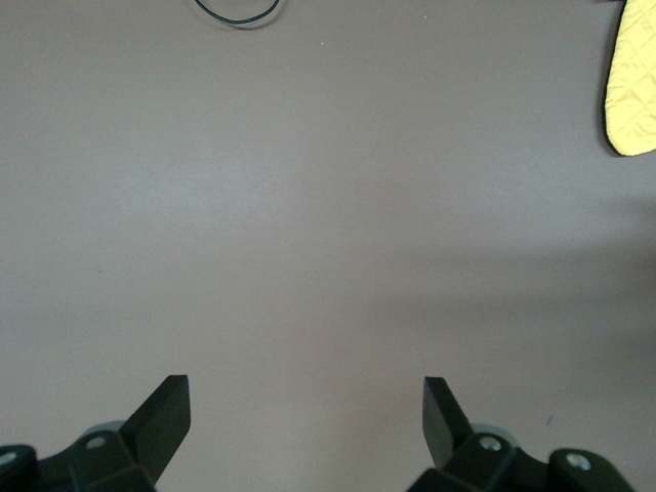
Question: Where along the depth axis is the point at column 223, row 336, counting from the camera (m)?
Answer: approx. 0.624 metres

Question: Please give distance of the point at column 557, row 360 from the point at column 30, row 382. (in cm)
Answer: approx. 84.2 centimetres

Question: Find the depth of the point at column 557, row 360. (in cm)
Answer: approx. 62.0 centimetres

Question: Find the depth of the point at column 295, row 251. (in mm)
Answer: approx. 610 millimetres

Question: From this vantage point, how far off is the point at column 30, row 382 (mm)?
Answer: approx. 635 millimetres

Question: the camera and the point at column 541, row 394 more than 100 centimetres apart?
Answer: no

